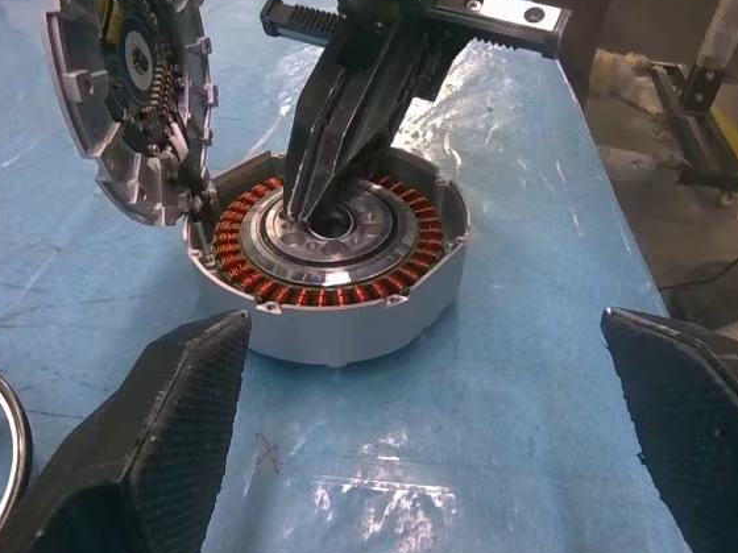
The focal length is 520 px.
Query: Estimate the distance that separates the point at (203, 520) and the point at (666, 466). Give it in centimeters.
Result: 7.3 cm.
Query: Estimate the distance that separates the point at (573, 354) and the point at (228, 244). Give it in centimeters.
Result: 11.7 cm.
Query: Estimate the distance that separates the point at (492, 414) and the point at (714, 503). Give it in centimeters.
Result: 8.1 cm.
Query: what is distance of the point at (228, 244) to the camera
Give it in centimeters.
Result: 16.5 cm.
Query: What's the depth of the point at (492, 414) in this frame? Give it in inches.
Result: 5.9 in.
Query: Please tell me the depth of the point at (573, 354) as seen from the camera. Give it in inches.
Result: 6.6 in.
